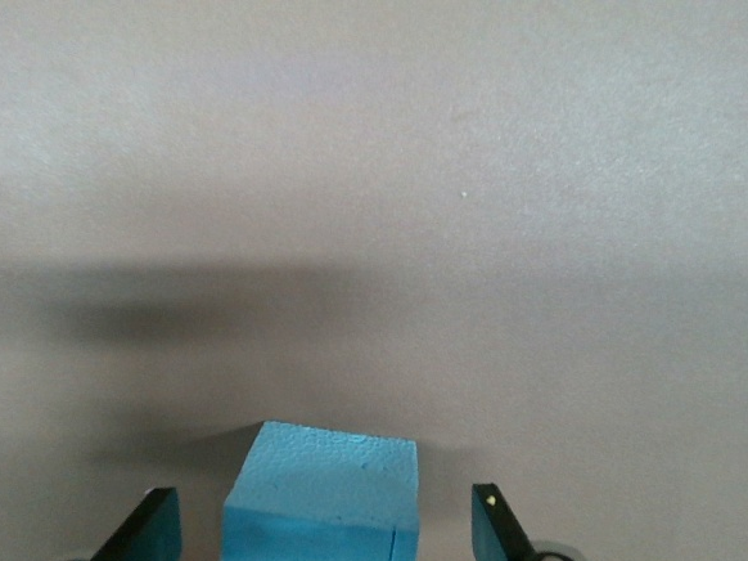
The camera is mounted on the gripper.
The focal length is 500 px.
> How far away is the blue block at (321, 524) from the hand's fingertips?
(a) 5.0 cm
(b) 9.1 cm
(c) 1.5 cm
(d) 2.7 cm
d
